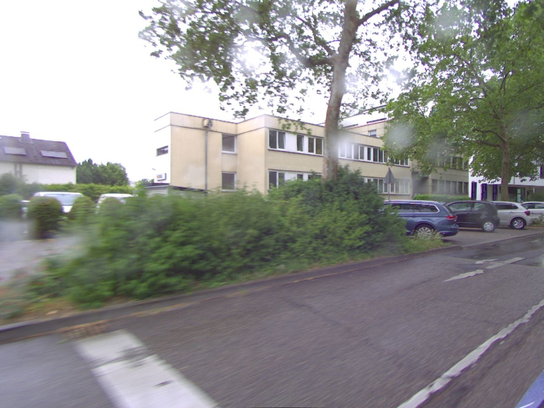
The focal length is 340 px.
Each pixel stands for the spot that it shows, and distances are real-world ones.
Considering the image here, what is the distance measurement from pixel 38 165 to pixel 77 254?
164ft

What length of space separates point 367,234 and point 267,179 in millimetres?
15139

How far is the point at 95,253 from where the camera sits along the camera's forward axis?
5094 mm

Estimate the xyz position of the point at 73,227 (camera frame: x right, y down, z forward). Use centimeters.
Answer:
(-341, 39, 597)

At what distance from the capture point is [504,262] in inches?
307

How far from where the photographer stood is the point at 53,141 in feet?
171

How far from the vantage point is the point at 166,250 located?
5.23 meters

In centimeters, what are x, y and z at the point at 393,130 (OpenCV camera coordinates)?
(726, -422, 1978)

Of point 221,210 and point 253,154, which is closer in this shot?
point 221,210

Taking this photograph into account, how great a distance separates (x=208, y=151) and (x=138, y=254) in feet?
64.9

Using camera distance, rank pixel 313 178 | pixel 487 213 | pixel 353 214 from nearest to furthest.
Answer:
pixel 353 214
pixel 313 178
pixel 487 213

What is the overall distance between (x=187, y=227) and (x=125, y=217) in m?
1.44

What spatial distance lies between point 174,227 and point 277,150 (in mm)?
18638

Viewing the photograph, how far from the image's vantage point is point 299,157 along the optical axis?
984 inches

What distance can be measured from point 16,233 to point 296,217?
10124 millimetres

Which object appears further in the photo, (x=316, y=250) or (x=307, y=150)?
(x=307, y=150)

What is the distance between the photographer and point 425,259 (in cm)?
839

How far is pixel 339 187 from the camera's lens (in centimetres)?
940

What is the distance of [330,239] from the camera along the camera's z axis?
8295mm

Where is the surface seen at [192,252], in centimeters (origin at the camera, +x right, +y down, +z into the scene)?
(-153, 90, 662)

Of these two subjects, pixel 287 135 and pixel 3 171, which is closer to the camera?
pixel 287 135

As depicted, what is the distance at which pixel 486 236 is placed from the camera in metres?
13.4

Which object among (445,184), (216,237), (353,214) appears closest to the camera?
(216,237)
